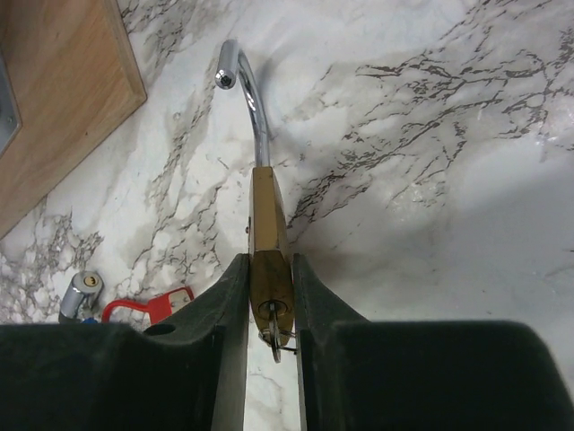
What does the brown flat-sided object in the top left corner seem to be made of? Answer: It seems to be made of wood.
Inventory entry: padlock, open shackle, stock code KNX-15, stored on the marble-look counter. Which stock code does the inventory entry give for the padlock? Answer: The padlock's stock code is KNX-15.
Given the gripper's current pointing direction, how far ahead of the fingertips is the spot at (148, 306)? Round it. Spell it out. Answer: Three centimetres.
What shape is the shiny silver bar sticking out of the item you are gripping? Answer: Curved, like a hook
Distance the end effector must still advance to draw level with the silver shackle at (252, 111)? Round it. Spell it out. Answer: Eight centimetres.
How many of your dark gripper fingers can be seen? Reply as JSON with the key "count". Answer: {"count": 2}
